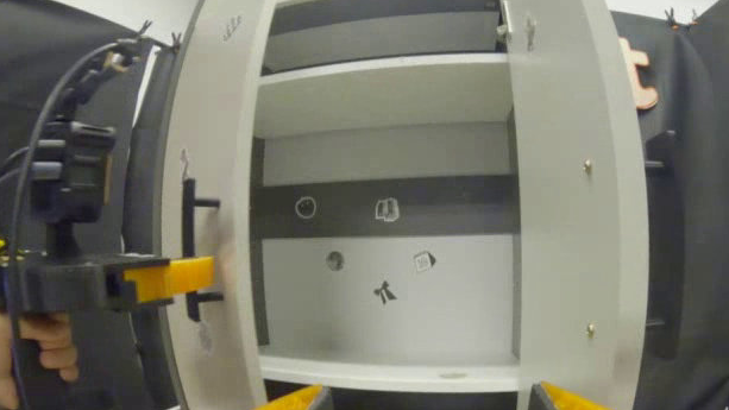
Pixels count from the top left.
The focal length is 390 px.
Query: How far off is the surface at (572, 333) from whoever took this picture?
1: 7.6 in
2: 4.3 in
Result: 1
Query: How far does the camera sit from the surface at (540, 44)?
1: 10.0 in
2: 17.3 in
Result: 1
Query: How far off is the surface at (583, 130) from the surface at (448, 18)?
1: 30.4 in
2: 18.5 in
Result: 2
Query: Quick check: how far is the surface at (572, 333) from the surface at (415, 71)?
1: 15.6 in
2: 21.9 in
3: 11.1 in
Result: 1
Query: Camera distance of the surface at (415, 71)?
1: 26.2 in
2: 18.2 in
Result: 2
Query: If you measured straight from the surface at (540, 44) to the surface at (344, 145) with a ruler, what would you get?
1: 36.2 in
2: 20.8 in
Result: 2
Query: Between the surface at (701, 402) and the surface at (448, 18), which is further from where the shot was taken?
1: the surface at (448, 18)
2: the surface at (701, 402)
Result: 2
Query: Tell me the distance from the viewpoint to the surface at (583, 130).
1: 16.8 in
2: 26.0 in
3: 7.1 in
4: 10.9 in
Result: 3
